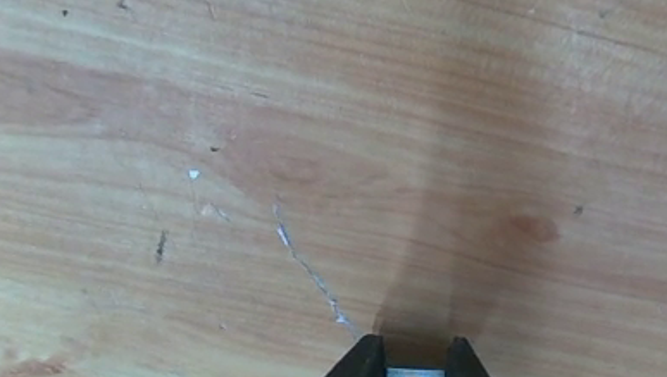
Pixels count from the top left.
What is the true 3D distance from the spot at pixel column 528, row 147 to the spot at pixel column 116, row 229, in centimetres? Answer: 7.9
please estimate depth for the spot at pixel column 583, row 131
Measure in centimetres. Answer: 12.8
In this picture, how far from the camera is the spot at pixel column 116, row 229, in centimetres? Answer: 14.8
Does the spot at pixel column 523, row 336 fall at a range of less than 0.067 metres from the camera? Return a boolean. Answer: False
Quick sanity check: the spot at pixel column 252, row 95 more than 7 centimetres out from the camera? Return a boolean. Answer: True
